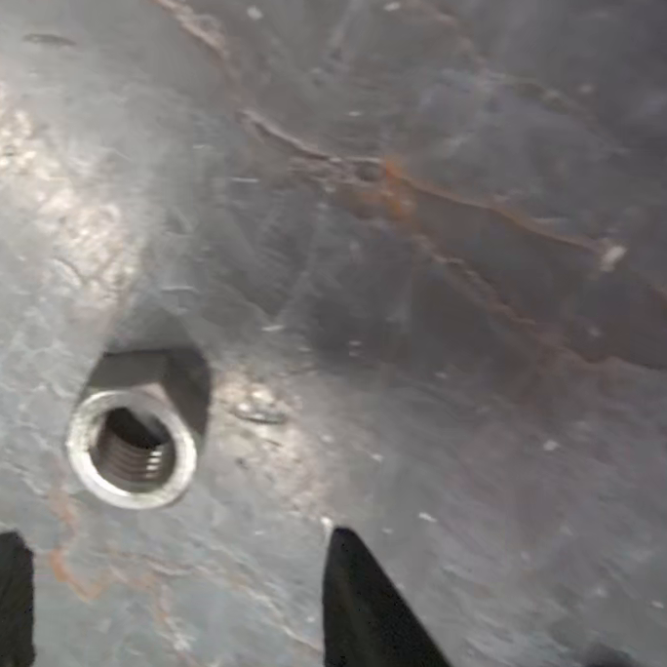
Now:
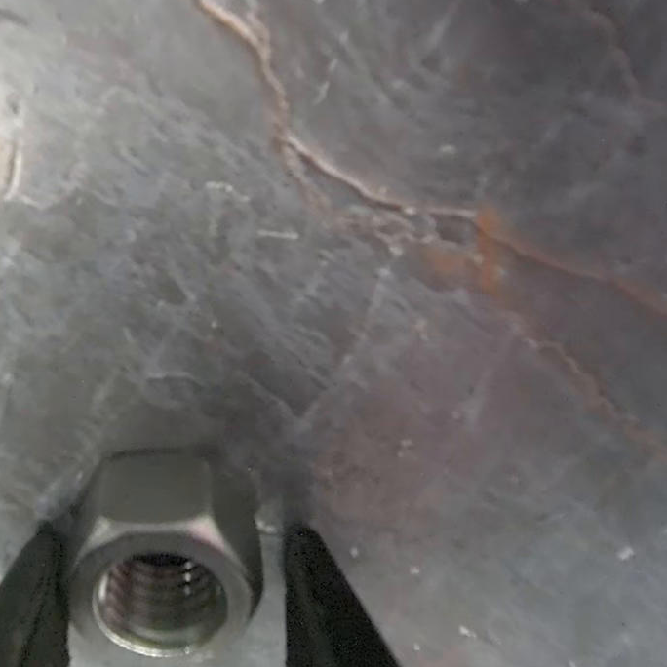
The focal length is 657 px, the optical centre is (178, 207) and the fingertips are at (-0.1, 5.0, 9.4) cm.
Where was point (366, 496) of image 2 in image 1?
[329, 389]
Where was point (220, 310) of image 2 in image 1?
[209, 237]
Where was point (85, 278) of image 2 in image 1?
[117, 215]
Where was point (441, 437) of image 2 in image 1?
[381, 338]
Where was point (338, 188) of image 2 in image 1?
[283, 145]
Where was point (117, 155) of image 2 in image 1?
[135, 128]
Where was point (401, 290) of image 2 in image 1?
[336, 219]
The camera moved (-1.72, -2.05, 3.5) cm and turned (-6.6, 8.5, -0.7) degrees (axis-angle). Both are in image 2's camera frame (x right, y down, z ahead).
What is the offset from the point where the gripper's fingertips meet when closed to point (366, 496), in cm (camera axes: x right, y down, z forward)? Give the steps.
Same point in image 1: (329, 389)
Lens distortion: small
With the camera's turn undone = (329, 389) rotated by (6.6, -8.5, 0.7) degrees = (225, 308)
Disparity in y = 308 - 496 = -188 px
Pixels from centre = 308 - 207 = 101 px
Depth = (focal length * move down - pixels from centre * move ahead) / disparity = (657 * (-2.05) - 101 * 3.5) / (-188) = (-1346.85 - 353.5) / (-188) = -1700.35 / (-188) = 9.0 cm
Right of the camera: about 2.6 cm
Down from the camera: about 3.7 cm
From the fingertips = (right, down, depth) - fingertips = (2.6, 3.7, 9.0) - (-0.1, 5.0, 9.4) = (2.7, -1.3, -0.4) cm
Would closing now pinch that exact spot? maybe
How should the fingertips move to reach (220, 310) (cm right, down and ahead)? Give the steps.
Same point in image 1: (209, 237)
Lens distortion: small
With the camera's turn undone = (209, 237) rotated by (6.6, -8.5, 0.7) degrees = (111, 161)
Disparity in y = 161 - 310 = -149 px
Pixels from centre = 161 - 207 = -46 px
Depth = (focal length * move down - pixels from centre * move ahead) / disparity = (657 * (-2.05) - (-46) * 3.5) / (-149) = (-1346.85 - (-161)) / (-149) = -1185.85 / (-149) = 8.0 cm
Right of the camera = (x - centre x) * depth / focal length = (220 - 178) * 8.0 / 657 = 0.5 cm
Down from the camera = (y - centre y) * depth / focal length = (310 - 207) * 8.0 / 657 = 1.3 cm
From the fingertips = (right, down, depth) - fingertips = (0.5, 1.3, 8.0) - (-0.1, 5.0, 9.4) = (0.6, -3.7, -1.4) cm
Would closing now pinch that exact spot? no
